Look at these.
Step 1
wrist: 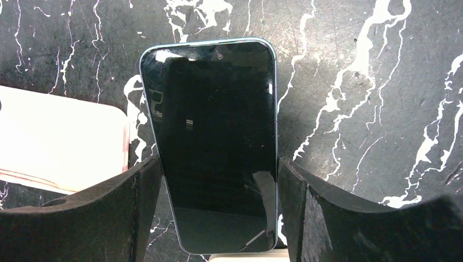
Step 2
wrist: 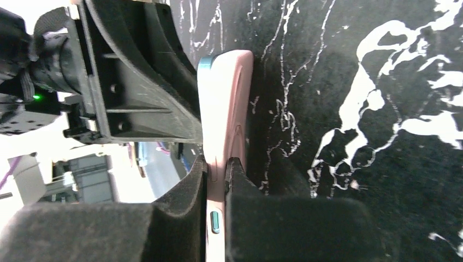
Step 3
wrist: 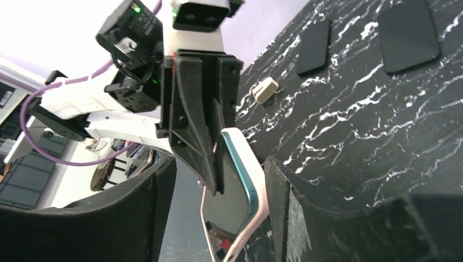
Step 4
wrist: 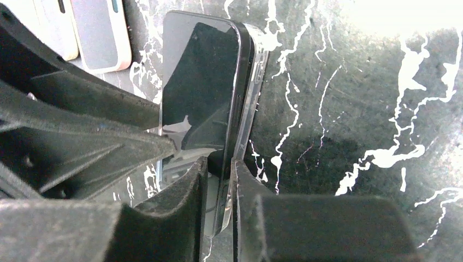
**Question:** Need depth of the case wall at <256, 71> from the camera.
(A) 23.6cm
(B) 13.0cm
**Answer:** (B) 13.0cm

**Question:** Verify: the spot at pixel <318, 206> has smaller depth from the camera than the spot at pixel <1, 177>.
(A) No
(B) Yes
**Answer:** (B) Yes

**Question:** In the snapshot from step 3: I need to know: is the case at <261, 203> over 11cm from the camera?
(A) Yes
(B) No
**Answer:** (A) Yes

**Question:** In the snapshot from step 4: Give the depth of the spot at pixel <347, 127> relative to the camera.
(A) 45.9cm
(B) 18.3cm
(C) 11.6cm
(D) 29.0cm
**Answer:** (C) 11.6cm

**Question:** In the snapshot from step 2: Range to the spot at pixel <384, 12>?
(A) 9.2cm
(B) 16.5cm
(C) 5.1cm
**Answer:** (A) 9.2cm

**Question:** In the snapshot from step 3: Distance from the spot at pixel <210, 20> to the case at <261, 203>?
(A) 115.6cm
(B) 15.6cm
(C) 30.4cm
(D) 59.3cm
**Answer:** (B) 15.6cm

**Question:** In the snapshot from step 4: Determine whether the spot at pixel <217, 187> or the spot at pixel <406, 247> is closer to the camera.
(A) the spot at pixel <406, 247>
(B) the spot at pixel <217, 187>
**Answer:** (A) the spot at pixel <406, 247>

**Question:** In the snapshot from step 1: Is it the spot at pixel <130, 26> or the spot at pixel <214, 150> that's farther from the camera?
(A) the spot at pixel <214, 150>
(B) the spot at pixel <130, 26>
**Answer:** (B) the spot at pixel <130, 26>

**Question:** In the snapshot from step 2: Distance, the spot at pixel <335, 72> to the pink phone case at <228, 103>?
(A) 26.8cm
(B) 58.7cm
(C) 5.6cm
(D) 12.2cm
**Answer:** (C) 5.6cm

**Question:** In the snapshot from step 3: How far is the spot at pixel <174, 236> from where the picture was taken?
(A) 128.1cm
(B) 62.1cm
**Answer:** (B) 62.1cm

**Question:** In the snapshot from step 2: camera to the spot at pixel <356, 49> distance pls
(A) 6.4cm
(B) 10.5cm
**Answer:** (B) 10.5cm

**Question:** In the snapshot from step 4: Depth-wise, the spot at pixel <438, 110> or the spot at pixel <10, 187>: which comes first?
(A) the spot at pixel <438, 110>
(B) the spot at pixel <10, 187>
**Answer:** (A) the spot at pixel <438, 110>

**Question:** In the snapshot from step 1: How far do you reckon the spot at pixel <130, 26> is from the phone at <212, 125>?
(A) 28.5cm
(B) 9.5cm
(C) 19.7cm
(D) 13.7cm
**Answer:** (B) 9.5cm

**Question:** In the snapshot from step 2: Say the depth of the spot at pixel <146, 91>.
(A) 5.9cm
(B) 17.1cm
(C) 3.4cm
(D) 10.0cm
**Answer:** (B) 17.1cm

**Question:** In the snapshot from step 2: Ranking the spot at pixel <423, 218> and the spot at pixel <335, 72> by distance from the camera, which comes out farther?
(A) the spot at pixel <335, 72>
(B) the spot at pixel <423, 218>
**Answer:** (A) the spot at pixel <335, 72>

